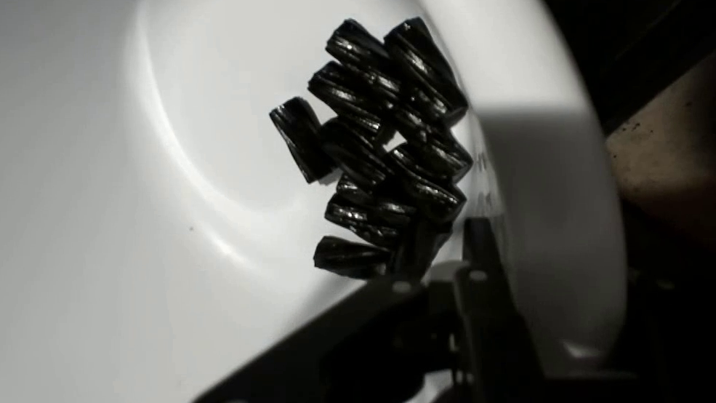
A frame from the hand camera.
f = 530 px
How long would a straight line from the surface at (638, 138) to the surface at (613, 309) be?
Approximately 30.4 cm
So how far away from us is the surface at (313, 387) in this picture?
Approximately 9.3 cm
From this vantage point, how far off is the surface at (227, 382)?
Approximately 9.4 cm
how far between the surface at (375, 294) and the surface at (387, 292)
Approximately 0.3 cm
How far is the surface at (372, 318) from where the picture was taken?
Approximately 10.9 cm
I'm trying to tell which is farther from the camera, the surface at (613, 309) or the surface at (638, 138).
The surface at (638, 138)
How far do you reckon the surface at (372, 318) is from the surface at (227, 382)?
Approximately 3.1 cm
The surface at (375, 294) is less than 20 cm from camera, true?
Yes
